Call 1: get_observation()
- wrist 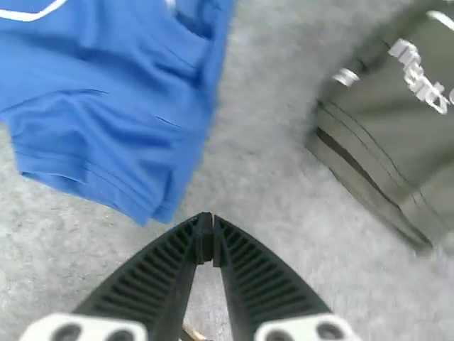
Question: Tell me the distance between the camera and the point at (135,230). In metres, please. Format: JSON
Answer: {"answer_m": 0.254}

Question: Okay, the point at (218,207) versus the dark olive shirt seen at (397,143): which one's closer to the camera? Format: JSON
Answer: {"answer": "dark olive shirt seen at (397,143)"}

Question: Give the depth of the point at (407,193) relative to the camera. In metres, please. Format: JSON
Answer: {"answer_m": 0.224}

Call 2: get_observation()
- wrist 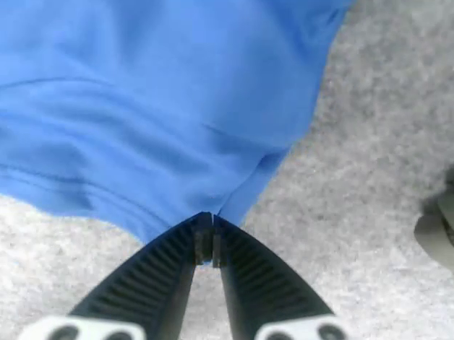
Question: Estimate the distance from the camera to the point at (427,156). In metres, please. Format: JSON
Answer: {"answer_m": 0.125}

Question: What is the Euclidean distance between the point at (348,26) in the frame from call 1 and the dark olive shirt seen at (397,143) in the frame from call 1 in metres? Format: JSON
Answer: {"answer_m": 0.085}

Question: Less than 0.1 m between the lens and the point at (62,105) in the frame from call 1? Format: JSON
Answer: {"answer": false}

